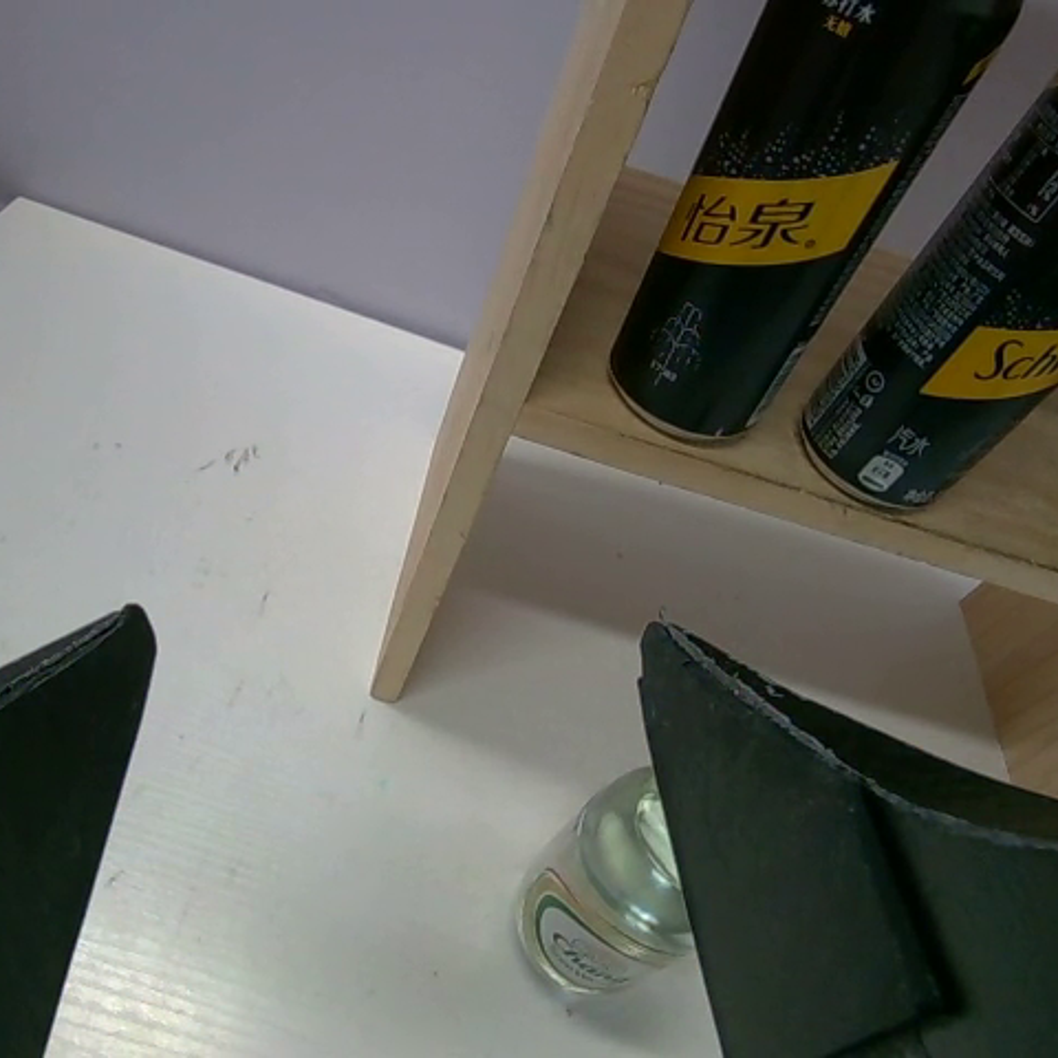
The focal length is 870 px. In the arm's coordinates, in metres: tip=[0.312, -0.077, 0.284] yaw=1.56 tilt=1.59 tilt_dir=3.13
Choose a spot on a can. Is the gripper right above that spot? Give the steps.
Can: at (843, 98)
Spot straight below the gripper: (246, 997)
Offset right in the image ≈ 0.092 m
Offset up in the image ≈ 0.131 m
Image right, in the arm's axes = (cos(yaw), sin(yaw)) = (cos(1.56), sin(1.56)) = (0.011, 1.000)
Image up, in the arm's axes = (-sin(yaw), cos(yaw)) = (-1.000, 0.011)
Move = offset right × image right + offset up × image up = 0.092 × (0.011, 1.000) + 0.131 × (-1.000, 0.011) = (-0.130, 0.093) m
New position = tip + move = (0.312, -0.077) + (-0.130, 0.093) = (0.182, 0.016) m
Distance to move = √((-0.130)² + 0.093²) = 0.160 m
Lined up (within 0.02 m)? 0.160 ≥ 0.02, so no
